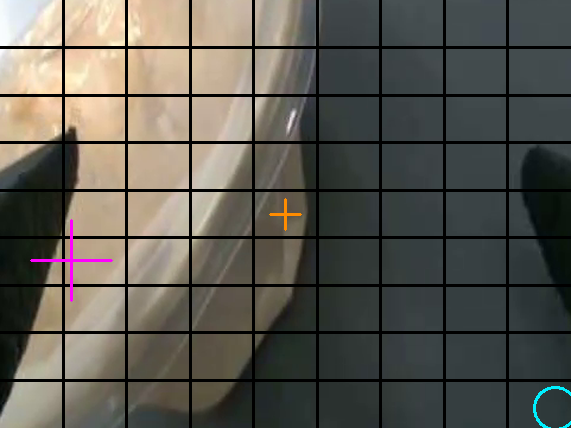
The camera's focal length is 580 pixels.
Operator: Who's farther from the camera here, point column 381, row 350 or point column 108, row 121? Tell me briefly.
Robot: It's point column 108, row 121.
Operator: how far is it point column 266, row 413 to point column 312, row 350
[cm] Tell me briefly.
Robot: Somewhere around 2 cm.
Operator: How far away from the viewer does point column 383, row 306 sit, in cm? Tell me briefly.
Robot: Estimated at 18 cm.
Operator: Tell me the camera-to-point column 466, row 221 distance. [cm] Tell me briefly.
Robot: It's roughly 17 cm from the lens.
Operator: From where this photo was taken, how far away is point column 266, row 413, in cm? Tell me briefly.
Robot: Approximately 18 cm.
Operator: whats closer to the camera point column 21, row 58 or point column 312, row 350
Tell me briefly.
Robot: Looks like point column 312, row 350.
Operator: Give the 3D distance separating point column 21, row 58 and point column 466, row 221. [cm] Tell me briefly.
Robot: ~20 cm
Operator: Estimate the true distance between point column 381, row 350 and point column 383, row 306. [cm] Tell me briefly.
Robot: I'd say 1 cm.
